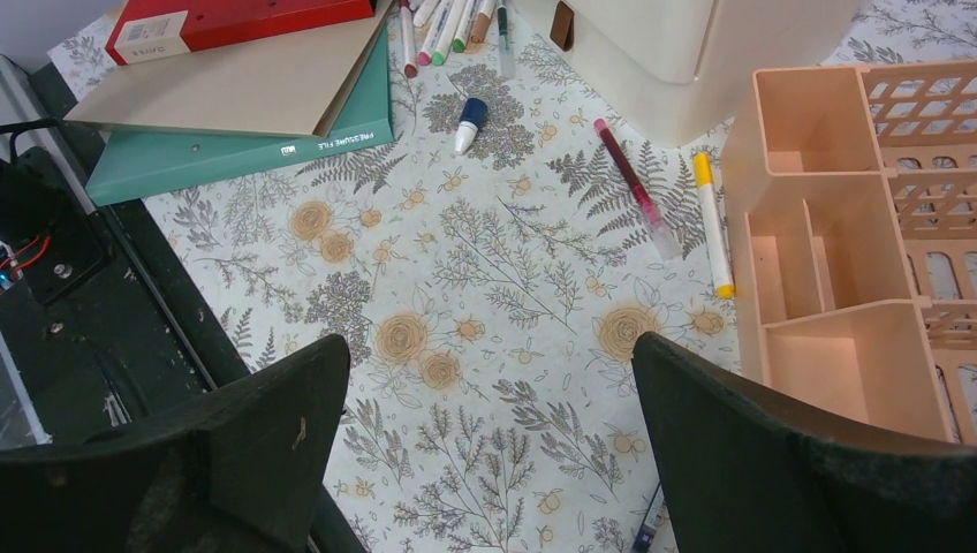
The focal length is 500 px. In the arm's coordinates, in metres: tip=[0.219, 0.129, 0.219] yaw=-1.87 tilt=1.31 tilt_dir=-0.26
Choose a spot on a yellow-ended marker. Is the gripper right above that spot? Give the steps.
Yellow-ended marker: pixel (713, 226)
Where the gripper would land: (544, 436)
Gap right in the picture: about 0.134 m
Gap up in the picture: about 0.147 m
Picture right, in the arm's axes = (cos(yaw), sin(yaw)) = (cos(-1.87), sin(-1.87)) = (-0.295, -0.956)
Picture up, in the arm's axes = (-sin(yaw), cos(yaw)) = (0.956, -0.295)
Move = gap right * picture right + gap up * picture up = 0.134 * (-0.295, -0.956) + 0.147 * (0.956, -0.295) = (0.101, -0.171) m
Target = tip + move = (0.219, 0.129) + (0.101, -0.171) = (0.320, -0.042) m
Distance to move = sqrt(0.101^2 + (-0.171)^2) = 0.199 m
Lined up (within 0.02 m)? 0.199 >= 0.02, so no
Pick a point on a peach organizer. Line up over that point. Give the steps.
Peach organizer: pixel (853, 232)
Where the gripper would land: (544, 436)
Gap right in the picture: about 0.205 m
Gap up in the picture: about 0.113 m
Picture right, in the arm's axes = (cos(yaw), sin(yaw)) = (cos(-1.87), sin(-1.87)) = (-0.295, -0.956)
Picture up, in the arm's axes = (-sin(yaw), cos(yaw)) = (0.956, -0.295)
Move = gap right * picture right + gap up * picture up = 0.205 * (-0.295, -0.956) + 0.113 * (0.956, -0.295) = (0.048, -0.229) m
Target = tip + move = (0.219, 0.129) + (0.048, -0.229) = (0.267, -0.100) m
Distance to move = sqrt(0.048^2 + (-0.229)^2) = 0.234 m
Lined up to begin with (within 0.02 m)? 0.234 >= 0.02, so no
